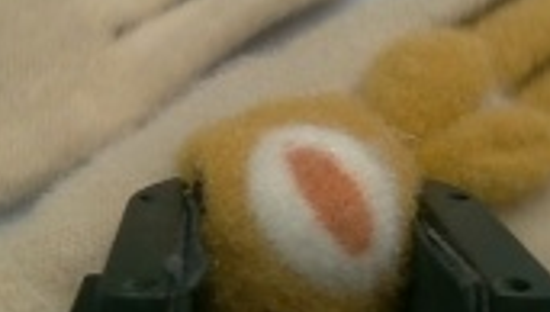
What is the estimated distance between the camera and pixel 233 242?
9.2 centimetres

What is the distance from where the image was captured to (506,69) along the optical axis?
0.416 ft

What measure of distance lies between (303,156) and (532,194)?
4.0 cm

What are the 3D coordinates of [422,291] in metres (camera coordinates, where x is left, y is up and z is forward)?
(-0.019, -0.017, 0.090)

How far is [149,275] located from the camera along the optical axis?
0.248 feet

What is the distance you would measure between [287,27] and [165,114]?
40 millimetres

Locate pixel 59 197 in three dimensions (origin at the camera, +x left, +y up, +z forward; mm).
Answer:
(38, -7, 122)

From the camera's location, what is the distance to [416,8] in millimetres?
142

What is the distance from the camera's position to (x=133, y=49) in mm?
143

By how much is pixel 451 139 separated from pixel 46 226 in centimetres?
6.5

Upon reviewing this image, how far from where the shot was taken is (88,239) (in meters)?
0.103

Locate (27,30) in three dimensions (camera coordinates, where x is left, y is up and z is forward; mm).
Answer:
(49, 24, 136)

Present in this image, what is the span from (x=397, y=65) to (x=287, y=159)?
3.6 cm

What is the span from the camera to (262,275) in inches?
3.60

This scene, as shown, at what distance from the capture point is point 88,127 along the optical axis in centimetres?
13.4

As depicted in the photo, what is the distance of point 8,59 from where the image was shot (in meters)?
0.133

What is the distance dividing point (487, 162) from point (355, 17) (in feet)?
0.161

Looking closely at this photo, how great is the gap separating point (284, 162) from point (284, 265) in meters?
0.014
